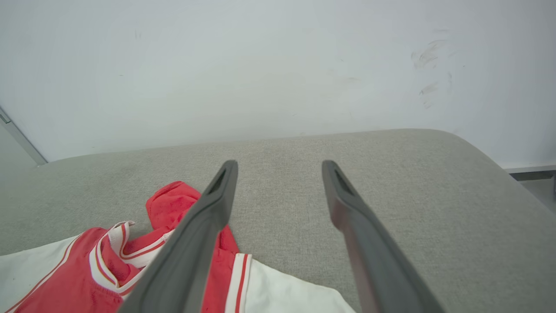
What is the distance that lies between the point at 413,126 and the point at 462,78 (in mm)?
166

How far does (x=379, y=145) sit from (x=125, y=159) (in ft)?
1.86

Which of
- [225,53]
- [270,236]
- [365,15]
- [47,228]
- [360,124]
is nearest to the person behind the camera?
[270,236]

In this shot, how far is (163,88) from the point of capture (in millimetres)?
614

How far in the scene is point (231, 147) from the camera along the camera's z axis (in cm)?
47.4

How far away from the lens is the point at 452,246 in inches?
8.90

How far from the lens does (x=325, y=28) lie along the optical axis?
50.4 cm

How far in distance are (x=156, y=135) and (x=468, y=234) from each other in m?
0.80

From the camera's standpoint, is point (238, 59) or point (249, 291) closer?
point (249, 291)

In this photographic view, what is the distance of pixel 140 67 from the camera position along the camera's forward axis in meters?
0.58

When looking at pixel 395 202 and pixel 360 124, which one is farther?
pixel 360 124

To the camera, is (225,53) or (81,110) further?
(81,110)

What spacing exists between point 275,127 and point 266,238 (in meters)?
0.43

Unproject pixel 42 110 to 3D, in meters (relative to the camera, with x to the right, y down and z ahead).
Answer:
(-0.805, -0.148, 0.686)

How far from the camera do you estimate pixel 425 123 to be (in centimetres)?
61.1

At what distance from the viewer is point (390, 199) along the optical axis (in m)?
0.29

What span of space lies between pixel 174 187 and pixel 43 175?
0.44 metres

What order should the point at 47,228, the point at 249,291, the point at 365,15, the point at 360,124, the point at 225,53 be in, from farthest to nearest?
the point at 360,124, the point at 225,53, the point at 365,15, the point at 47,228, the point at 249,291

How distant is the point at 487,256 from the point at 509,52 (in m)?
0.59

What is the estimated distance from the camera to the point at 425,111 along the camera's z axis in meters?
0.59

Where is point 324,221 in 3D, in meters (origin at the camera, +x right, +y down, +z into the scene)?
(0.061, 0.087, 0.273)

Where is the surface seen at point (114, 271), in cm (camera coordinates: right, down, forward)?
(-16.8, 12.1, 21.1)

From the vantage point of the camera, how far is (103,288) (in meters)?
0.20
